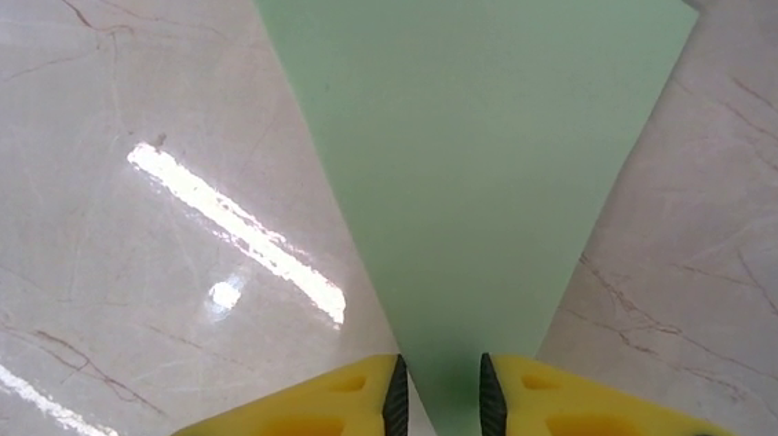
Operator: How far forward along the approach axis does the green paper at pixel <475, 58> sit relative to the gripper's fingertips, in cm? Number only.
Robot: 3.2
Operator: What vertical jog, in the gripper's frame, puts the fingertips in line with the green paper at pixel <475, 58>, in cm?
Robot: up 4.8
